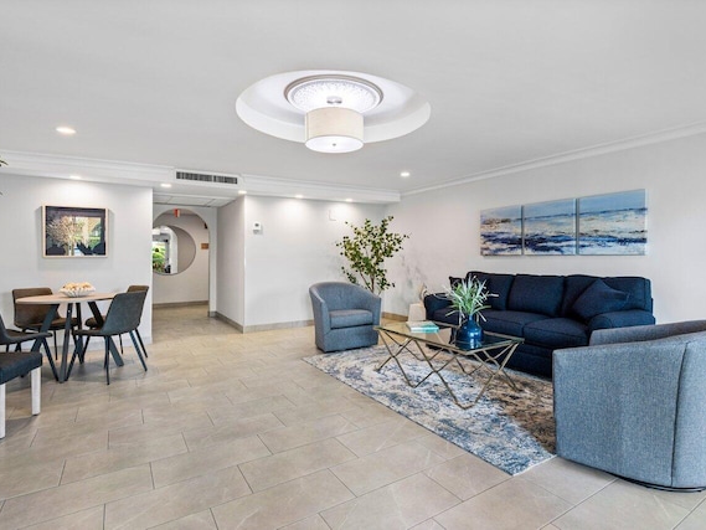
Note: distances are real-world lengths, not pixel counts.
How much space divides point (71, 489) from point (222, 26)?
2618 mm

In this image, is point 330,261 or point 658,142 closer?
point 658,142

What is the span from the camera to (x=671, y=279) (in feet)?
12.5

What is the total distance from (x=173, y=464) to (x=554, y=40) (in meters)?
3.34

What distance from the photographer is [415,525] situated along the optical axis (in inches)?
73.2

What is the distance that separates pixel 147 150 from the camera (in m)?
4.58

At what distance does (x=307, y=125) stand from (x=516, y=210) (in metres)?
3.24

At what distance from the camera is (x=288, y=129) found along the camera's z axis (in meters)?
4.12

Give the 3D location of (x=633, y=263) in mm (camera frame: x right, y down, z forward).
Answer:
(2983, -14, 4124)

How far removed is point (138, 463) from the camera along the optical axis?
2.48 m

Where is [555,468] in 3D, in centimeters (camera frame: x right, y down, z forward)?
(120, 121, 232)

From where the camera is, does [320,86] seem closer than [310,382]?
Yes

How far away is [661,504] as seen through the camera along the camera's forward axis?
6.47 ft

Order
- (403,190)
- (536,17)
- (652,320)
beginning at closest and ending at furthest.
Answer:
(536,17)
(652,320)
(403,190)

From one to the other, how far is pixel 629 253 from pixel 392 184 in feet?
12.0

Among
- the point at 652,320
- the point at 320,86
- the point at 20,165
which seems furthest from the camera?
the point at 20,165

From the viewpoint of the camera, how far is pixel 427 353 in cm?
508

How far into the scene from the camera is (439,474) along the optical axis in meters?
2.29

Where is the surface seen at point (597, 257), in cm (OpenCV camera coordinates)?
(279, -9, 444)

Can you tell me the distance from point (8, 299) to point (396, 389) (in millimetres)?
4866

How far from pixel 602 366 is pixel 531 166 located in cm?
356

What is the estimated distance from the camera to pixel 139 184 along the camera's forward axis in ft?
18.2

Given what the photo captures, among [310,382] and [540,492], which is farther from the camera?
[310,382]
